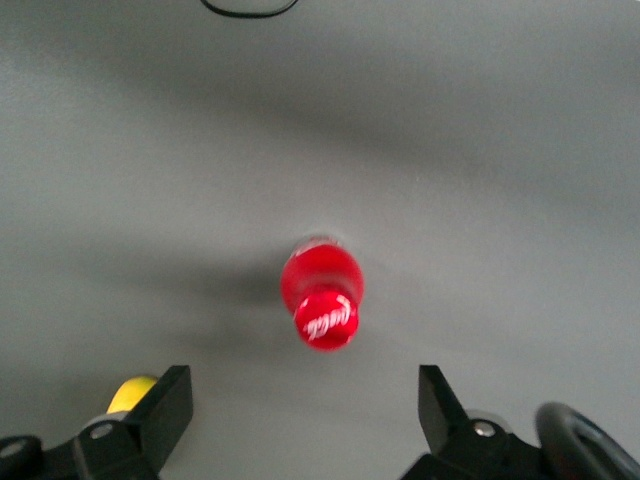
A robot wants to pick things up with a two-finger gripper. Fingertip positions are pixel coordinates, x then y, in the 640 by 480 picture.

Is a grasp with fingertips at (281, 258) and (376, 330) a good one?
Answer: Yes

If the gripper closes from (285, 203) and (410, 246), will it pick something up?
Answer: No

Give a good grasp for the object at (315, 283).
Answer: [[270, 308], [371, 269]]

